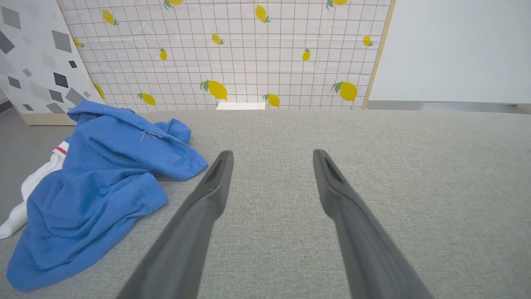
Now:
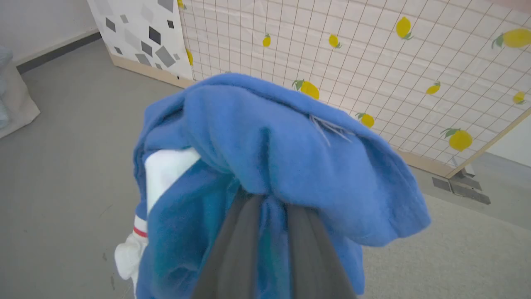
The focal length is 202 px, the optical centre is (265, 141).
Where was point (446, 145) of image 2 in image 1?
[341, 99]
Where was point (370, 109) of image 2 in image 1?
[271, 89]
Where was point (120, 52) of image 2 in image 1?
[30, 109]
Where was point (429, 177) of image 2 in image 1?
hidden
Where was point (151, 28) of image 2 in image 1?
[55, 74]
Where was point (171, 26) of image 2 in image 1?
[74, 66]
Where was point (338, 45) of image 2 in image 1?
[221, 41]
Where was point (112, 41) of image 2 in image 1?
[19, 99]
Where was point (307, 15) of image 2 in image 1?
[187, 23]
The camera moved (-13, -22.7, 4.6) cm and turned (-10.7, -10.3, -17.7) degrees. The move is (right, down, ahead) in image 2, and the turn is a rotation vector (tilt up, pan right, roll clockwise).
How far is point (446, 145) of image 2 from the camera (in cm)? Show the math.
In image 1: (341, 99)
Lens distortion: too large to triangulate
Depth ≈ 74.6 cm
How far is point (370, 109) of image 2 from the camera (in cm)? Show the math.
In image 1: (271, 89)
Lens distortion: small
Without the rotation = (271, 89) rotated by (10.7, 10.3, 17.7) degrees = (333, 55)
Parallax in y = 55 - 109 = -54 px
Pixels from centre = 55 - 141 = -86 px
Depth = (focal length · move down - pixels from centre · move ahead) / parallax = (202 · (-22.7) - (-86) · 4.6) / (-54) = (-4585.4 - (-395.6)) / (-54) = -4189.8 / (-54) = 77.6 cm
